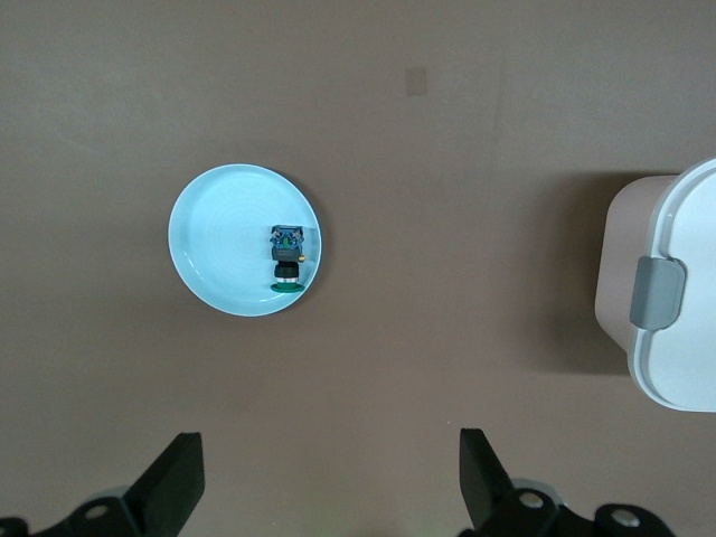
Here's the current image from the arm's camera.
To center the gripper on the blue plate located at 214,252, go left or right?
left

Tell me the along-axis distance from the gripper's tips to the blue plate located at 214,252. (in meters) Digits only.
0.377

